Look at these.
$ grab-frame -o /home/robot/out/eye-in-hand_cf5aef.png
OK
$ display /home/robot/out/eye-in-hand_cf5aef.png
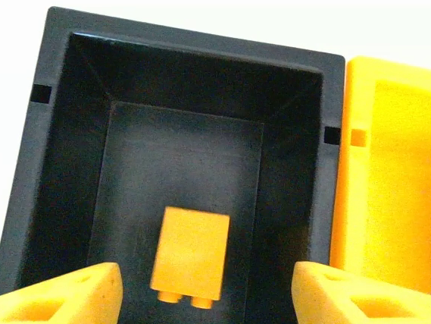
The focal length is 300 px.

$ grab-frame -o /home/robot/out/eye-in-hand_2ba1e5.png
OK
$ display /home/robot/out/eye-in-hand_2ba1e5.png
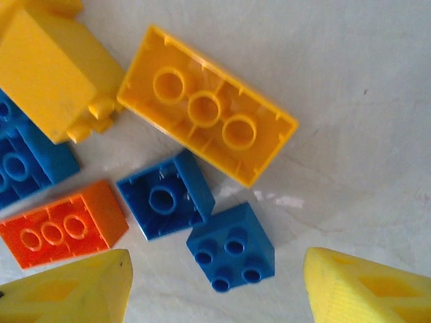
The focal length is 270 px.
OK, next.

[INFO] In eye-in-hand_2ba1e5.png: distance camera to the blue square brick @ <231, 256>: 4.8 inches
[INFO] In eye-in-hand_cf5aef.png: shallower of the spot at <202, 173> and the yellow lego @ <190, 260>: The yellow lego @ <190, 260>
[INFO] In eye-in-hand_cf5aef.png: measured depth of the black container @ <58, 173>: 4.6 inches
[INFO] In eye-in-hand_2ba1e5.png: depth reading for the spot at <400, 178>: 4.5 inches
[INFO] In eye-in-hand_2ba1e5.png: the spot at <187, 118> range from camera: 4.6 inches
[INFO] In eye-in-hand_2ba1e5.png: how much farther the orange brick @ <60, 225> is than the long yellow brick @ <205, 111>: 1.0 inches
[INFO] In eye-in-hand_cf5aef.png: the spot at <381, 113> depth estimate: 6.0 inches
